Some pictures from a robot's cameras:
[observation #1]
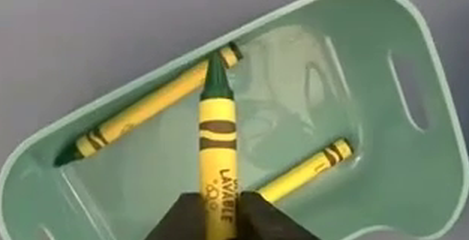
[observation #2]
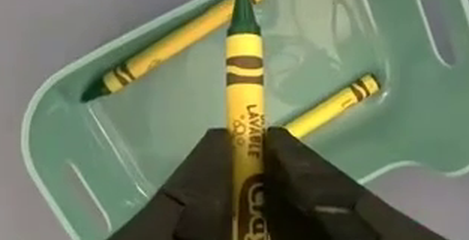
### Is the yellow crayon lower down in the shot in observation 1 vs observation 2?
Yes

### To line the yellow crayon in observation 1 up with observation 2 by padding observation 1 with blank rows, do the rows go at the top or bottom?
Bottom

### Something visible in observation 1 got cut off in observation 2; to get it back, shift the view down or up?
Up

